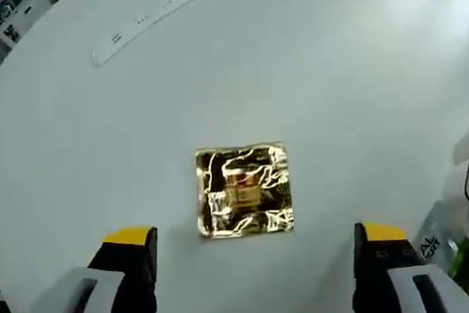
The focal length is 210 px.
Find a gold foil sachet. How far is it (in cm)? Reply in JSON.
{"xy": [244, 191], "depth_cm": 13.7}
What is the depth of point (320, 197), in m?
0.135
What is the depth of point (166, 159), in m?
0.150
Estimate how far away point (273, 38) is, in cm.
19.9
